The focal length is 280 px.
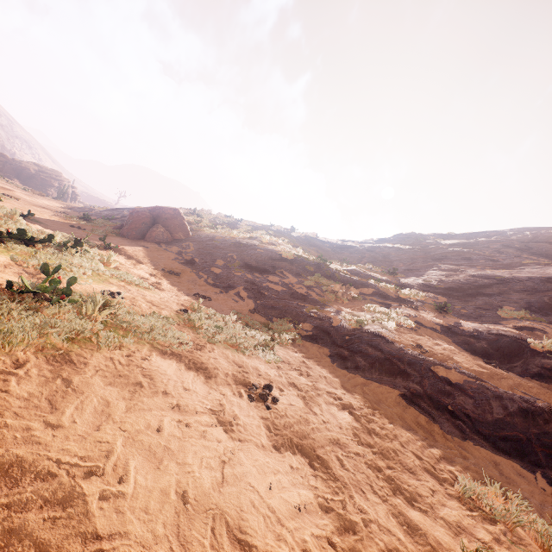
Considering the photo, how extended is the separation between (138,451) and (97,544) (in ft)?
2.29

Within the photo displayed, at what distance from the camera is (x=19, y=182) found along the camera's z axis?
154 ft

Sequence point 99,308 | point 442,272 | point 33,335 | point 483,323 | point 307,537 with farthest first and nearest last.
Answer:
1. point 442,272
2. point 483,323
3. point 99,308
4. point 33,335
5. point 307,537

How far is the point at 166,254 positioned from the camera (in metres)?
13.7

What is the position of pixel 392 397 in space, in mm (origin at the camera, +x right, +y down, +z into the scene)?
(2364, 2451, 5582)

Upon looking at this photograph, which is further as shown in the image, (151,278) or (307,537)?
(151,278)

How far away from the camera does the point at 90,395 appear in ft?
7.57

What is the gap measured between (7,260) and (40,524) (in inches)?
211

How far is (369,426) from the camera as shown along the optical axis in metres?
4.23

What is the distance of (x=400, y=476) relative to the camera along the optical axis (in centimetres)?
325

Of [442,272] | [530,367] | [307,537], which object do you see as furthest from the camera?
[442,272]

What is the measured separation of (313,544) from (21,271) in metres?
5.61

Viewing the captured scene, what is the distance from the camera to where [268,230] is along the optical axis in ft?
84.4

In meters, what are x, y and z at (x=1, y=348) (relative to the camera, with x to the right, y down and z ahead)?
(-2.37, 0.62, 2.38)

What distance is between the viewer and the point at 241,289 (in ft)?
35.4

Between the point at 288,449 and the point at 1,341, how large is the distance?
2.85 m

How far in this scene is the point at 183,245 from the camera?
15430 mm

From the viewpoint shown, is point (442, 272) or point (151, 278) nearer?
point (151, 278)

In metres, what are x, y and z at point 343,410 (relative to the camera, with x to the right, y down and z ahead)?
(1.09, 2.16, 4.45)

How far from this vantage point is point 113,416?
7.24 ft

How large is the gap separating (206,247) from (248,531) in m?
14.5

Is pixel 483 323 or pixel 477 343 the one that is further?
pixel 483 323

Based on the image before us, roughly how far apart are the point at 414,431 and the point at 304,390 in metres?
1.95
